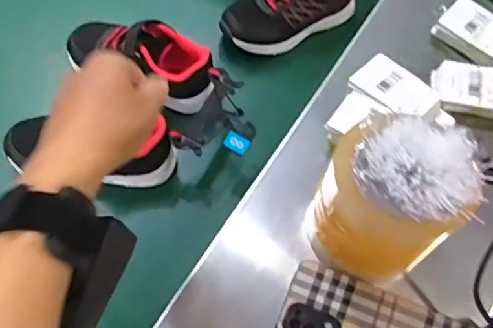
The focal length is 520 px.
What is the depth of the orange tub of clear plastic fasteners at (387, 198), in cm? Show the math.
Endpoints: (313, 198), (482, 198)
Real span ≈ 13.4 cm
Apparent span = 482 - 313 = 169 px
Distance = focal length * real span / apparent span = 520 * 13.4 / 169 = 41.2 cm
